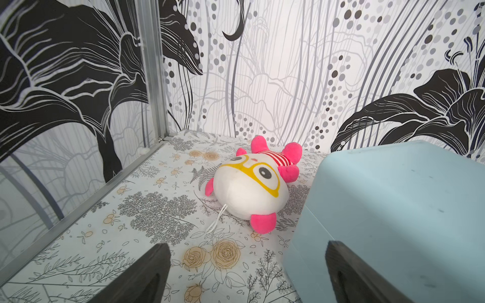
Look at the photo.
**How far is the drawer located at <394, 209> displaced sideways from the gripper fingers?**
With respect to the gripper tips, the lateral displacement of the drawer located at <394, 209> is 8.7 centimeters right.

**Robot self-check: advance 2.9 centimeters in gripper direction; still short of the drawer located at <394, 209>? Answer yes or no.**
no

